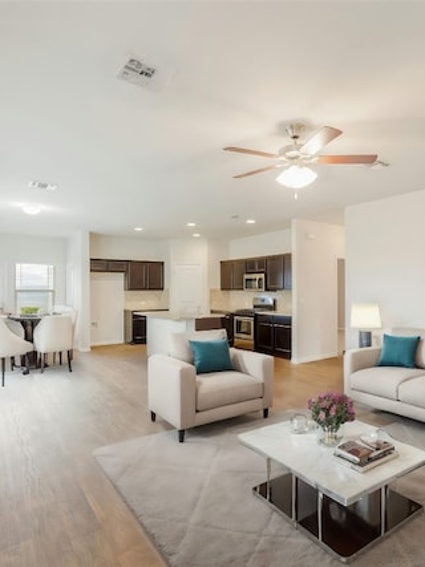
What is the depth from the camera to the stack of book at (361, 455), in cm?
226.0
